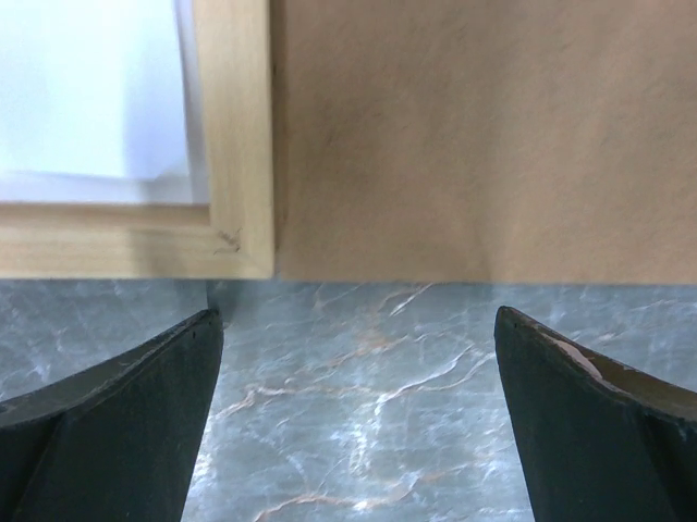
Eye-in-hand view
Looking through the camera, pixel (340, 273) is about 15 cm away.
Pixel (545, 212) lies at a distance from pixel (379, 222) of about 5 cm.
By my estimate, pixel (379, 222) is 14 cm from the camera.
From where the picture was taken, pixel (306, 444) is about 19 cm away.
Pixel (448, 408) is at a depth of 18 cm.
As for pixel (408, 281) and pixel (635, 438), the farther away is pixel (408, 281).
